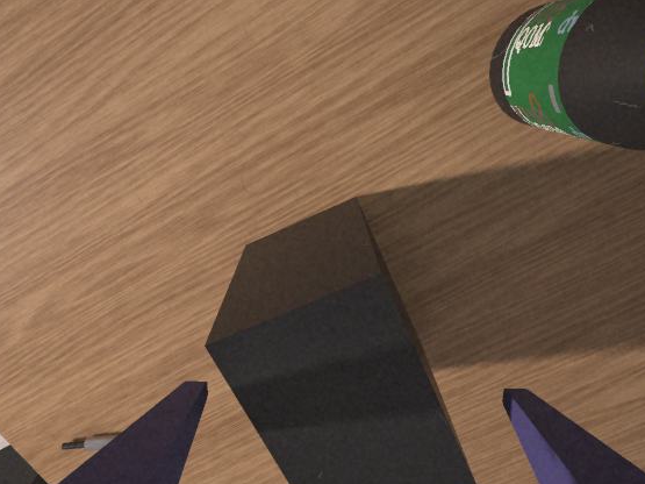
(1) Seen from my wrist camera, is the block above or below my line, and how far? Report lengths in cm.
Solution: 1.9 cm up in the tool frame.
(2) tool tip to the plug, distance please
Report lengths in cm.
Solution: Approximately 17.0 cm.
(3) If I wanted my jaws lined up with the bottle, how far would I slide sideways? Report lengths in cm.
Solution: Approximately 6.6 cm right.
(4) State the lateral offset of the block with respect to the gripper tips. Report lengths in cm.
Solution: It's 0.7 cm left.
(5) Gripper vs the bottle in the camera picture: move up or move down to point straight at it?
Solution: Looks like up.
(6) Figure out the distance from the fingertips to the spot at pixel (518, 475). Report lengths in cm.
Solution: Looks like 16.5 cm.
